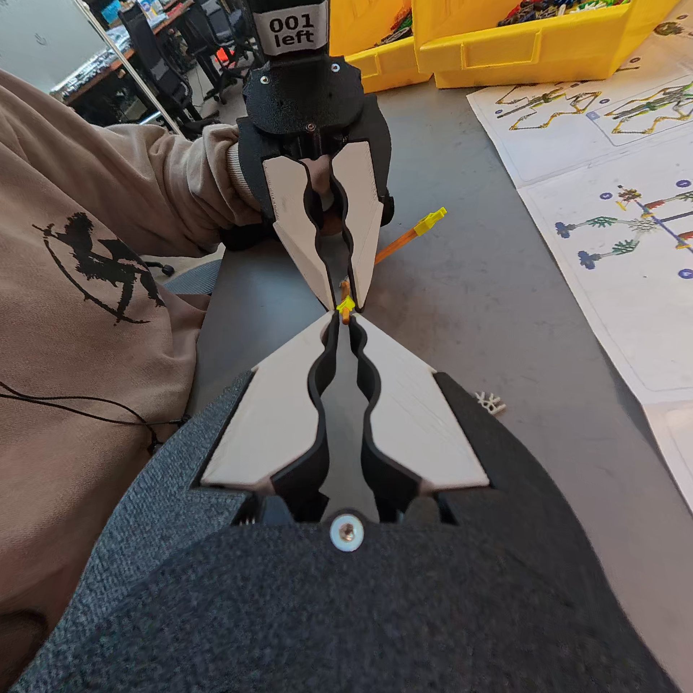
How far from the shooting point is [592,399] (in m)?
0.150

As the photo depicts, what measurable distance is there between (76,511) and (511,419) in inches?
10.73

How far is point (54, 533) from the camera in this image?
176mm

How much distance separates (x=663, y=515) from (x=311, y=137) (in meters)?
0.256

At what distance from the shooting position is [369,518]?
163mm

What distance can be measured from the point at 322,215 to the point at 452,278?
0.110 metres

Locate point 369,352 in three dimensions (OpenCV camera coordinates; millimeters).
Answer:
(8, 2, 105)

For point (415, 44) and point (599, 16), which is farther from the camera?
point (415, 44)

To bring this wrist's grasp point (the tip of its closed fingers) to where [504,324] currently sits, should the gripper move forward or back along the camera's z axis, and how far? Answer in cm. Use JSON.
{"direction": "forward", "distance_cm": 3.5}

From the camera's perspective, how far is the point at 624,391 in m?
0.146

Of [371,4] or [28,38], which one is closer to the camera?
[371,4]

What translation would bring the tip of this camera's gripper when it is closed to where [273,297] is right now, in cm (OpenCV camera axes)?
(-7.4, -3.5, 14.2)

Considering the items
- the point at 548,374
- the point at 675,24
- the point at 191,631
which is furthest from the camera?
the point at 675,24

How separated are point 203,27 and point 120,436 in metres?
4.805

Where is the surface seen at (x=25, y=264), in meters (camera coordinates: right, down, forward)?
(-0.235, -0.060, 0.213)

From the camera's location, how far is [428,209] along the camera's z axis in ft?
0.879

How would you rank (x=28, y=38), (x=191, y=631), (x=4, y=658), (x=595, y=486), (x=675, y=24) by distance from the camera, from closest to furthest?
(x=191, y=631)
(x=595, y=486)
(x=4, y=658)
(x=675, y=24)
(x=28, y=38)

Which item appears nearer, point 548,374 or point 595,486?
point 595,486

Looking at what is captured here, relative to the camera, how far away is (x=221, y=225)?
363 mm

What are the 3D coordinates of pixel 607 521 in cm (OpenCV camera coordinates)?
(11.3, 7.6, 12.6)

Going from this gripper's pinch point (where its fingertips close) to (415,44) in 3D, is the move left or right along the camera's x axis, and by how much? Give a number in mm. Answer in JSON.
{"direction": "right", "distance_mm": 79}

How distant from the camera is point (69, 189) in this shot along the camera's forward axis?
0.947 feet

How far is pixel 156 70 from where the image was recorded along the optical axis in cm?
261.2

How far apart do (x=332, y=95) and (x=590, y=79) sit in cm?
26.5

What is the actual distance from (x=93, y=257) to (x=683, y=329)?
0.420 m

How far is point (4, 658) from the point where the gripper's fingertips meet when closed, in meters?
0.345

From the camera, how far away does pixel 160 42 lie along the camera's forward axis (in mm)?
3214
